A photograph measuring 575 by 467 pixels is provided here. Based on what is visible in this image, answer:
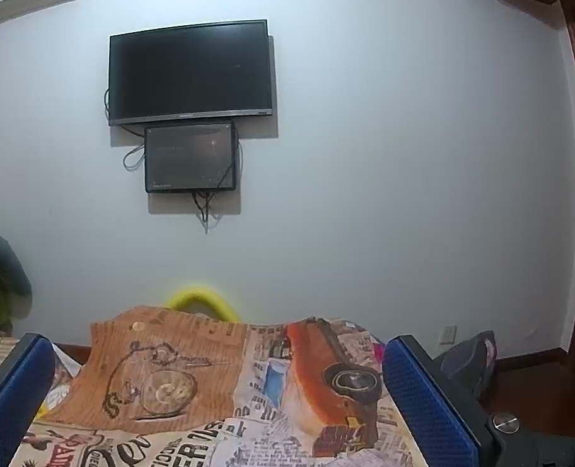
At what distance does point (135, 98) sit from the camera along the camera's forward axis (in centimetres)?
151.9

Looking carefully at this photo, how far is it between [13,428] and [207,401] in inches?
28.70

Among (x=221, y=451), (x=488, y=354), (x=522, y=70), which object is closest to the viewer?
(x=221, y=451)

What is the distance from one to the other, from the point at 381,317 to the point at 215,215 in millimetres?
889

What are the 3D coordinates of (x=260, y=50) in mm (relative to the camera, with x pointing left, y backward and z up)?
(92, -1528, 777)

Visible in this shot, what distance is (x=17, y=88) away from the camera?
5.074 feet

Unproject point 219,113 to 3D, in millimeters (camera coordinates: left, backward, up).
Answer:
(271, -1548, 498)

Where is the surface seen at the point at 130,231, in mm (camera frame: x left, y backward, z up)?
(704, -1654, 8)

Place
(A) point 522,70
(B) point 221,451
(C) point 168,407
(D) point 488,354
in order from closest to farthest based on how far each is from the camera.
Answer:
(B) point 221,451 → (C) point 168,407 → (D) point 488,354 → (A) point 522,70

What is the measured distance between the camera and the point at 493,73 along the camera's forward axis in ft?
5.383

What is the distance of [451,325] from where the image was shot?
1776mm

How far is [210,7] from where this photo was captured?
155.7cm

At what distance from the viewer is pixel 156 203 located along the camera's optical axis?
1.647m

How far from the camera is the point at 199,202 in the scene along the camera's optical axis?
1654 mm

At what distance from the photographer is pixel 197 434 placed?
21.91 inches

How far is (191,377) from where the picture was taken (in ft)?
2.664

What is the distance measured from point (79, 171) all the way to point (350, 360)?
144.6cm

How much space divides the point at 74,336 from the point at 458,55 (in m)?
2.353

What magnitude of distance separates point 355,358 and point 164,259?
3.462 feet

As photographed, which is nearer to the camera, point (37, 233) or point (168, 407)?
point (168, 407)

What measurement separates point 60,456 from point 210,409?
328 millimetres

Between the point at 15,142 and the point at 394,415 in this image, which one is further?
the point at 15,142

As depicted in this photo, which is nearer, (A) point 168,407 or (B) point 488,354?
(A) point 168,407
